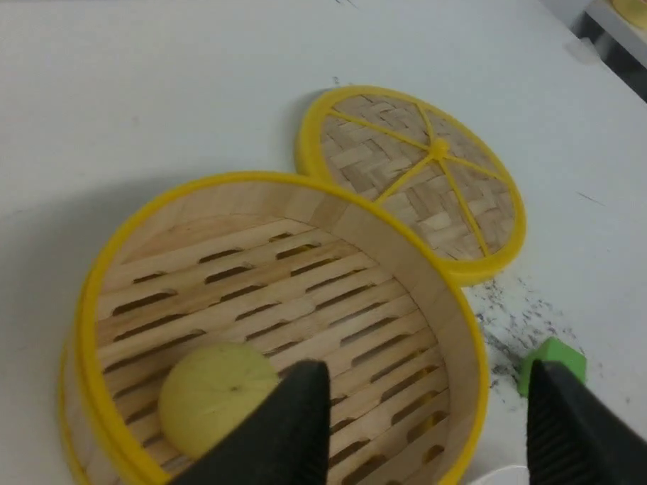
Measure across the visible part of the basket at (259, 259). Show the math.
Actual span: about 21.9 cm
Edge pixels: (74, 328), (477, 328)
Span in pixels = 477 - 74 = 403 px
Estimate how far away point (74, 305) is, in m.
0.360
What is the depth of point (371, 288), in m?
0.423
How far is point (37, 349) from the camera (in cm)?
33.6
